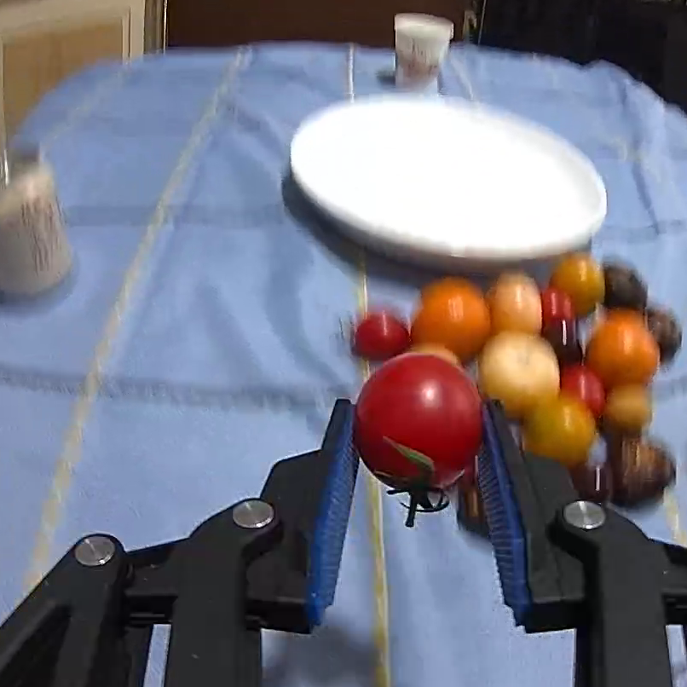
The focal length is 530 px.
**Question:** Facing the lens head-on, would the empty white plate at (x=450, y=181) be off to your right or left?
**Answer:** left

**Question:** Which of the red tomato at (x=418, y=421) or the paper cup leaves more empty space between itself and the bottom of the image?
**Answer:** the paper cup

